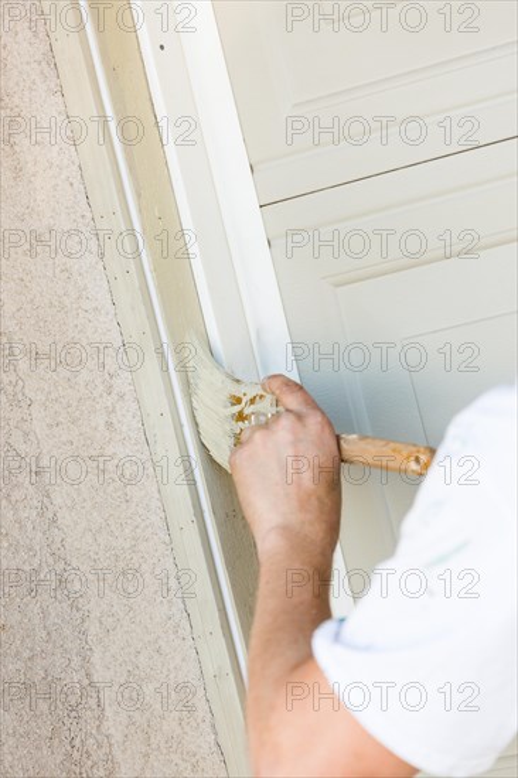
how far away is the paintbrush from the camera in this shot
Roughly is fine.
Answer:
around 1.3 meters
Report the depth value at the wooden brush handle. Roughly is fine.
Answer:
around 1.2 meters
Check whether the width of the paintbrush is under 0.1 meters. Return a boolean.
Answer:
true
